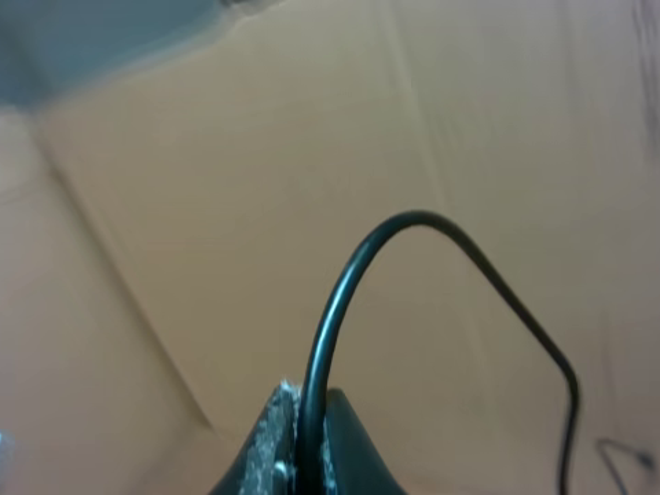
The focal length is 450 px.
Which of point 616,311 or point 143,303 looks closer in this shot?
point 616,311

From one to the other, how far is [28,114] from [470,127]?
0.792 meters

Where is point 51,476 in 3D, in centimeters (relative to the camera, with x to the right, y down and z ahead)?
(-52.7, 43.3, 82.4)

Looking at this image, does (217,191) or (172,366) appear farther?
(172,366)

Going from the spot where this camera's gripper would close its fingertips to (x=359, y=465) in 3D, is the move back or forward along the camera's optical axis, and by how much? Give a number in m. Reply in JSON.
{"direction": "back", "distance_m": 0.033}

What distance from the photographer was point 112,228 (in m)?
0.796

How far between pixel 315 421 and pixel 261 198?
52.5 cm

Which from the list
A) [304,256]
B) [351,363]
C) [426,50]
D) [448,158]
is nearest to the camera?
[426,50]

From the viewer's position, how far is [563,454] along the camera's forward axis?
58.2 cm

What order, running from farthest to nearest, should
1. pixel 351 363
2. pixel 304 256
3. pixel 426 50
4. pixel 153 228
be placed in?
pixel 153 228
pixel 351 363
pixel 304 256
pixel 426 50

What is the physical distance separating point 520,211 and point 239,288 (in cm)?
43.8

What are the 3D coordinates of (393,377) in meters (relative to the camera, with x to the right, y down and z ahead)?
(0.092, 0.189, 0.653)

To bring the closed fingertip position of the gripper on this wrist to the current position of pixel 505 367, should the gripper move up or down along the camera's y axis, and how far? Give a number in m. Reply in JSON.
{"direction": "down", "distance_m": 0.114}

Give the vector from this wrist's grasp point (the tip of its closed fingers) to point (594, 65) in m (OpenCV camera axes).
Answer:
(0.208, -0.176, 0.253)

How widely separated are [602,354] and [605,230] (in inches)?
6.11

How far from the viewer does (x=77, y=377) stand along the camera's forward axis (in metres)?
0.877

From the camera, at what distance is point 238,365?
835mm

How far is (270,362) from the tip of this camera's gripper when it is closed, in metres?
0.712

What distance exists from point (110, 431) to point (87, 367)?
0.151 m

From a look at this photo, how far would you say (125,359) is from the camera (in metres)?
0.967

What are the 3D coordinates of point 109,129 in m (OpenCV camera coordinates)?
(-0.333, -0.177, 0.660)

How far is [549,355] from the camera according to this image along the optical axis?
1.695 ft

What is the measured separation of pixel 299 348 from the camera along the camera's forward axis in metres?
0.719

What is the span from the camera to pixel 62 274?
34.21 inches

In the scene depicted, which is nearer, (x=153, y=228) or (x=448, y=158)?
(x=448, y=158)

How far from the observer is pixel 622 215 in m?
0.399

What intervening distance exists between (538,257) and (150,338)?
0.864 m
